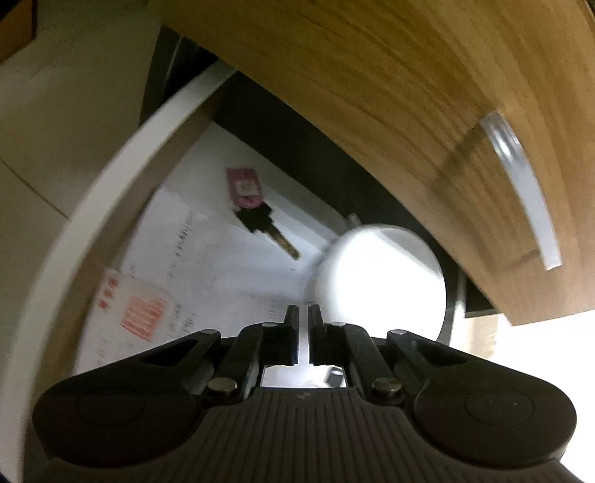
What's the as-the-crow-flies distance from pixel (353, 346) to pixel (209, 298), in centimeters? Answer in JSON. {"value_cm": 14.4}
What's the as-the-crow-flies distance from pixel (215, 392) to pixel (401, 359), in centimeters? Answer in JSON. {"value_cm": 5.4}
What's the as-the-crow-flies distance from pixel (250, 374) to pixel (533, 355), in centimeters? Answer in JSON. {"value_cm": 81.4}
